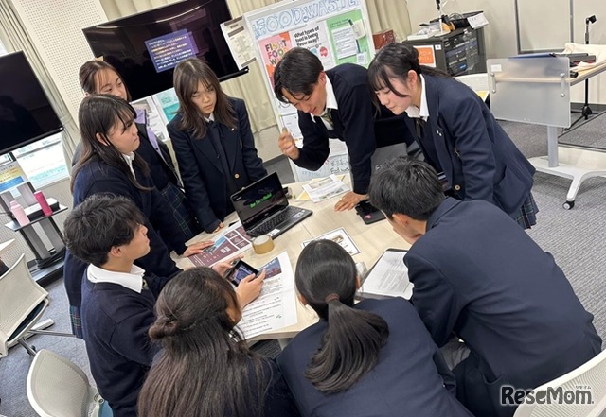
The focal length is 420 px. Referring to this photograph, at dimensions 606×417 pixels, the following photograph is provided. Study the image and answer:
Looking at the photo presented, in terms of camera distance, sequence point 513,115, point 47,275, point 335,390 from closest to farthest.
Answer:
point 335,390, point 513,115, point 47,275

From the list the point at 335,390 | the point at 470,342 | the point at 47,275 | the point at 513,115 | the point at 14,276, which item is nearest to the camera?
the point at 335,390

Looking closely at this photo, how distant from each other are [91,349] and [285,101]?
1.23m

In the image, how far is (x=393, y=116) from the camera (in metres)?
2.04

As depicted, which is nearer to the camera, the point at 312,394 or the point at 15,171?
the point at 312,394

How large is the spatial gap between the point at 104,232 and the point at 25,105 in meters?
2.50

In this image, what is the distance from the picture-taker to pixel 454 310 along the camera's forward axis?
3.60 ft

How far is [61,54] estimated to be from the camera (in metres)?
3.22

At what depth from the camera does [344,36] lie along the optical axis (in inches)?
118

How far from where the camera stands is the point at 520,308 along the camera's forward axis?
101cm

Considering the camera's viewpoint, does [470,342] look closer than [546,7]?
Yes

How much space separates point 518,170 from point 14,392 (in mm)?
3009

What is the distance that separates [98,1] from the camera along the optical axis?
3297 millimetres

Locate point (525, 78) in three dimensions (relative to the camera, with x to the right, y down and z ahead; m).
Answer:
(1.43, -0.84, 2.70)

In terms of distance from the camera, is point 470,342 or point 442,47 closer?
point 470,342

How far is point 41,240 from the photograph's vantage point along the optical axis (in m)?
3.60

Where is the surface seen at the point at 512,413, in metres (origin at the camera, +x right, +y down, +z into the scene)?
(0.58, 0.57, 1.16)

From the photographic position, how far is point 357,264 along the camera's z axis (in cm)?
156

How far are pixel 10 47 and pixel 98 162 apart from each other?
2.43 metres

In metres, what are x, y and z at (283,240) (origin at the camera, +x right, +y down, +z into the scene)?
(-0.09, 0.14, 1.87)

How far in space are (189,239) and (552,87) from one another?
236cm

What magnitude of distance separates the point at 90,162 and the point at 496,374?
160cm

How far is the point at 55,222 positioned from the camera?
3.62 meters
